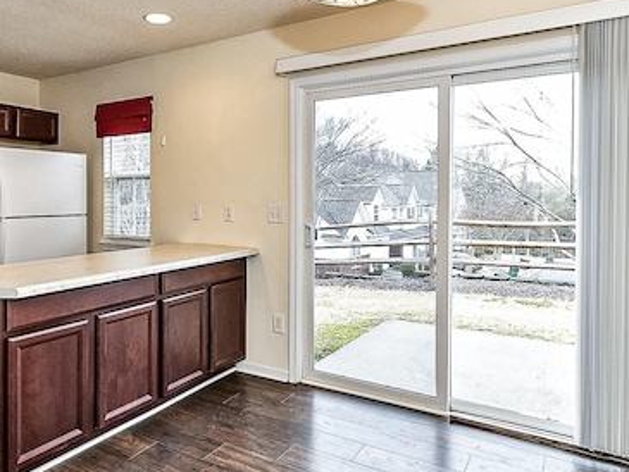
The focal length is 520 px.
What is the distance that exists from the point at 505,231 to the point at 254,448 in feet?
5.79

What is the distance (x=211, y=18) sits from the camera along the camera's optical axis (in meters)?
3.17

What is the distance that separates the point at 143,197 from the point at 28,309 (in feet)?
7.21

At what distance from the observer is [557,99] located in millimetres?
2828

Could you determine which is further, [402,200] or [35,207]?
[35,207]

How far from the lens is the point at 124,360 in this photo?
8.76ft

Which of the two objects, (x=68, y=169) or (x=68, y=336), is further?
(x=68, y=169)

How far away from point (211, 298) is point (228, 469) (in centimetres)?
113

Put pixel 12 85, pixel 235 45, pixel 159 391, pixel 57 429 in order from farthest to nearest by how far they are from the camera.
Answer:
pixel 12 85
pixel 235 45
pixel 159 391
pixel 57 429

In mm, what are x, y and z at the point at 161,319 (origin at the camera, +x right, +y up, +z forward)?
(-891, -476, 2914)

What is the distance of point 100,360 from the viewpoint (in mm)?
2503

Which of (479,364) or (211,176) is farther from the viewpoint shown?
(211,176)

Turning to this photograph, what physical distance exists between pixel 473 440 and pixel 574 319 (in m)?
0.81

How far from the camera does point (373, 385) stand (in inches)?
133

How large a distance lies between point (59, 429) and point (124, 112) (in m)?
2.59

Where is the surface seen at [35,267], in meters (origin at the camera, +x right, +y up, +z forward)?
(-1.43, -0.16, 2.49)

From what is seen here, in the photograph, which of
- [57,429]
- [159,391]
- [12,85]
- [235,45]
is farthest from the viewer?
[12,85]

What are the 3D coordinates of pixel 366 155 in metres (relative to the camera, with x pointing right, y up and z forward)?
(0.31, 0.51, 3.31)

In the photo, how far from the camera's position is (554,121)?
2.84 meters

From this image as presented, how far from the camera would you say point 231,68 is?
359 cm

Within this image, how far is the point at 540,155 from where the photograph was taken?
2881mm

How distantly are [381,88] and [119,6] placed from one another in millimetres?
1669

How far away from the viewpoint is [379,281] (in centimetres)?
335
